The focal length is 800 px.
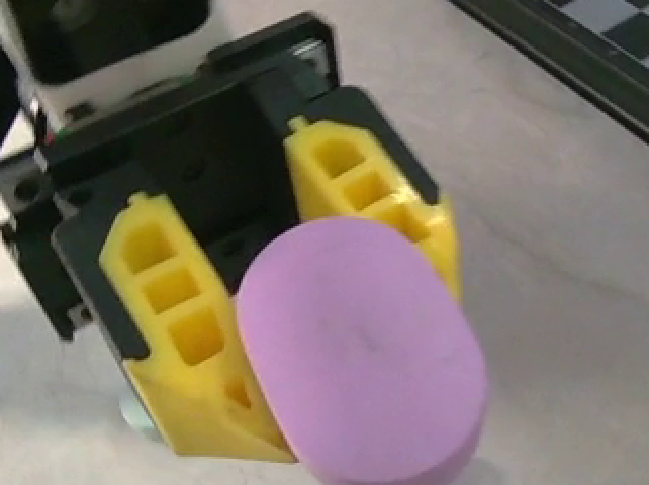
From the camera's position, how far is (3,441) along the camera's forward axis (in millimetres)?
457

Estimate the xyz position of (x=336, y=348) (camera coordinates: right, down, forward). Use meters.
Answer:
(0.002, 0.020, 0.148)

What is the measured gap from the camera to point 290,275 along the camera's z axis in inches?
6.20

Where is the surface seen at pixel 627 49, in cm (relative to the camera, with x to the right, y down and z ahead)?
(20.5, -13.0, 52.5)

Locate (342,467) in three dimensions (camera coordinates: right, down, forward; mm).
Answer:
(3, 40, 141)

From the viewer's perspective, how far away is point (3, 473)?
0.44m

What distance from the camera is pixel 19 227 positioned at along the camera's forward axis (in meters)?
0.20

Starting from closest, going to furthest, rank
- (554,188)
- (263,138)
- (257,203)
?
(263,138)
(257,203)
(554,188)

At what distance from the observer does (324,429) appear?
0.472ft

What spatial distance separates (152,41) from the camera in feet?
0.58

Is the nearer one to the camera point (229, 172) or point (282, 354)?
point (282, 354)

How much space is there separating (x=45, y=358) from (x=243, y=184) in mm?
317

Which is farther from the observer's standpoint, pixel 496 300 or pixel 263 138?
pixel 496 300

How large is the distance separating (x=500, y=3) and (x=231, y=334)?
19.64 inches

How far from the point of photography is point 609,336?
1.424 feet

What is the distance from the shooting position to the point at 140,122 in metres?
0.20

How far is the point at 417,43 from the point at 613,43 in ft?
0.52

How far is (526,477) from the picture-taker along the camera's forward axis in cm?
39.1

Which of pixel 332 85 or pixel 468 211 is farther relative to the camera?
pixel 468 211

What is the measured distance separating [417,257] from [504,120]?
42.3cm

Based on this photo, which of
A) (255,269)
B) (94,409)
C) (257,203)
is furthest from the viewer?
(94,409)

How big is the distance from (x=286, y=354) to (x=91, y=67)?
0.07m

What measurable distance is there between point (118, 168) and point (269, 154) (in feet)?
0.14
